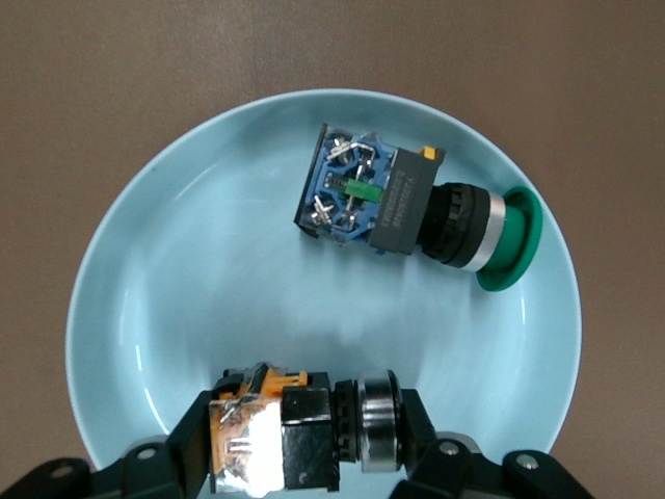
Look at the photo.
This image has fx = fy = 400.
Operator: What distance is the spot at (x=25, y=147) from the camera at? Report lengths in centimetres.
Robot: 14.2 centimetres
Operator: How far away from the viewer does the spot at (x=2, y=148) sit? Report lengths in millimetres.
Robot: 141 millimetres
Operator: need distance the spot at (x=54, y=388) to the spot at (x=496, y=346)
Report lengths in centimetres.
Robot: 17.4 centimetres
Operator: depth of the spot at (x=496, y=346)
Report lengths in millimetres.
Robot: 166 millimetres
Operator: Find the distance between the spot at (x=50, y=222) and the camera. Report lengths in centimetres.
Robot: 14.6 centimetres
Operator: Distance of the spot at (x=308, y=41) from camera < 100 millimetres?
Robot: No
